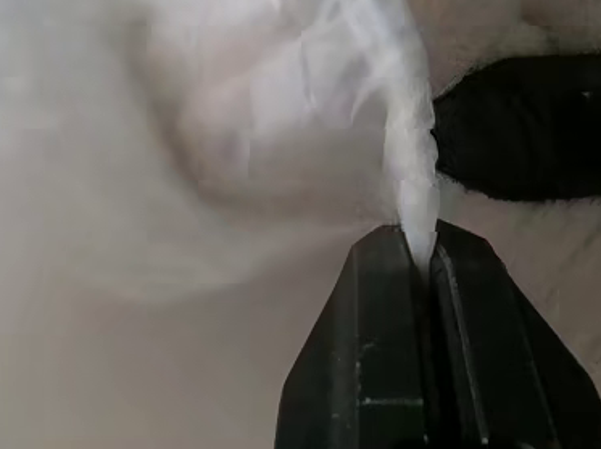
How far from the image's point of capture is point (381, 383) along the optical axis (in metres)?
0.06

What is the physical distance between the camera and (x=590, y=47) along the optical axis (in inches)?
4.91

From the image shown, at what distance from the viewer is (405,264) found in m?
0.08

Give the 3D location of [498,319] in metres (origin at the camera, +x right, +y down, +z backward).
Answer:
(0.022, 0.010, -0.068)

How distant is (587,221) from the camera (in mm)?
126

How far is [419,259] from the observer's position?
3.19 inches

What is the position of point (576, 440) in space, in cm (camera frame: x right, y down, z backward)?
(2.6, 2.0, -5.8)

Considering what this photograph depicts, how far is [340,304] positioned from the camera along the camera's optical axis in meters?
0.07

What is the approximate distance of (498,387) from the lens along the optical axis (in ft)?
0.20

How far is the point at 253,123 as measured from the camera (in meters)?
0.10

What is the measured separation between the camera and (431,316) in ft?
0.24

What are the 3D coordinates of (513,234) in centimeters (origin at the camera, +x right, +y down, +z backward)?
(4.3, 0.2, -12.5)
